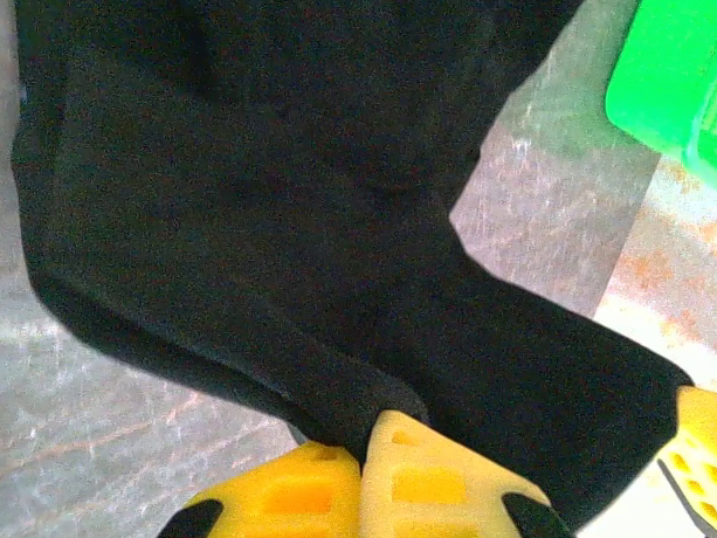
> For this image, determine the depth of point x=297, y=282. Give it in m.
0.244 m, roughly.
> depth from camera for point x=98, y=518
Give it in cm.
That's 26.0 cm.
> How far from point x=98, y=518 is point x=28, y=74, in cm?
roughly 23.6 cm
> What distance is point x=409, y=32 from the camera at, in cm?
Somewhere near 26.6 cm.
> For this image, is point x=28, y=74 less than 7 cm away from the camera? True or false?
False.
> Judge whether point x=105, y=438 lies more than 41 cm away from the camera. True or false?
False.
